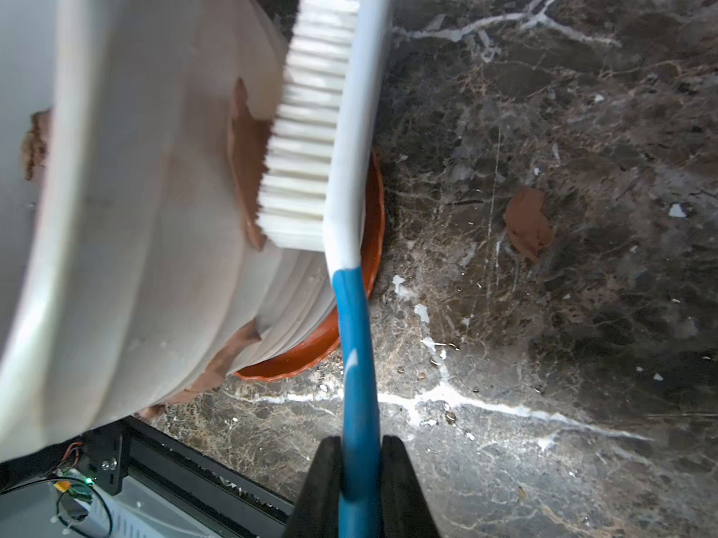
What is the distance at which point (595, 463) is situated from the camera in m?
0.161

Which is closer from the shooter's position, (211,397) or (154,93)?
(154,93)

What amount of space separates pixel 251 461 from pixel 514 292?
0.241m

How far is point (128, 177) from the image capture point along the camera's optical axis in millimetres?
64

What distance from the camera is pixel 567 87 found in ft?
0.563

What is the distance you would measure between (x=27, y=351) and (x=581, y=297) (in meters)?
0.218

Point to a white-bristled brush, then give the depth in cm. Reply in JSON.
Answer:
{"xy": [308, 139], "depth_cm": 9.4}

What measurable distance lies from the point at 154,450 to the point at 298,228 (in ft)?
1.096

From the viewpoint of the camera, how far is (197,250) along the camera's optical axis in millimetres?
85

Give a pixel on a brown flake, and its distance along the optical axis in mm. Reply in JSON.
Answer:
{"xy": [528, 223], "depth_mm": 176}

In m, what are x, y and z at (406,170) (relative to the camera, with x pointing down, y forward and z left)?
(-0.062, 0.206, -0.032)

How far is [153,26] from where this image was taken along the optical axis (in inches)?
2.46

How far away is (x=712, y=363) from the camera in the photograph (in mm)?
145

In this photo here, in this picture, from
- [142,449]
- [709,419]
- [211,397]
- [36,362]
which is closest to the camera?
[36,362]

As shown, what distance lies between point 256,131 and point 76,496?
45.7 cm

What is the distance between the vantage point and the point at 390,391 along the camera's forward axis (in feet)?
0.673

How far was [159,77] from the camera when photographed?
65 millimetres

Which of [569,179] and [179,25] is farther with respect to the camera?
[569,179]

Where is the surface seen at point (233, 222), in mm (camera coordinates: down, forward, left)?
(-13, 94, 39)
